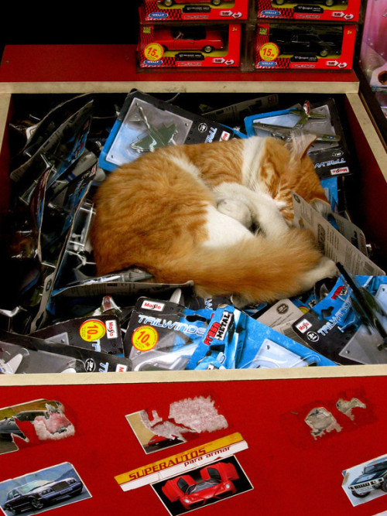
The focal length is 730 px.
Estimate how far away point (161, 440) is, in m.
0.68
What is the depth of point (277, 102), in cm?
98.0
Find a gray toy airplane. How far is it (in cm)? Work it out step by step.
Location: (298, 125)
Endpoints: (252, 125), (340, 137)
Apparent size = sqrt((340 - 252)**2 + (137 - 125)**2) = 89 px
Physical size ~ 11.8 cm
Distance = focal length * physical size / apparent size = 730 * 11.8 / 89 = 96.8 cm
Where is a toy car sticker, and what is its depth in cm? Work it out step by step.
Location: (181, 461)
Endpoints: (119, 484), (244, 441)
Apparent size = sqrt((244 - 119)**2 + (484 - 441)**2) = 132 px
Physical size ~ 12.7 cm
Distance = focal length * physical size / apparent size = 730 * 12.7 / 132 = 70.2 cm
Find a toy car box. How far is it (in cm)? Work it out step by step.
Location: (303, 46)
Endpoints: (254, 46), (354, 46)
Apparent size = 354 - 254 = 100 px
Physical size ~ 13.1 cm
Distance = focal length * physical size / apparent size = 730 * 13.1 / 100 = 95.6 cm
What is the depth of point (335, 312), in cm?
75.9
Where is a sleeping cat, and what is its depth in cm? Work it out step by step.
Location: (214, 219)
Endpoints: (96, 214), (328, 207)
Apparent size = sqrt((328 - 96)**2 + (214 - 207)**2) = 232 px
Physical size ~ 27.6 cm
Distance = focal length * physical size / apparent size = 730 * 27.6 / 232 = 86.8 cm
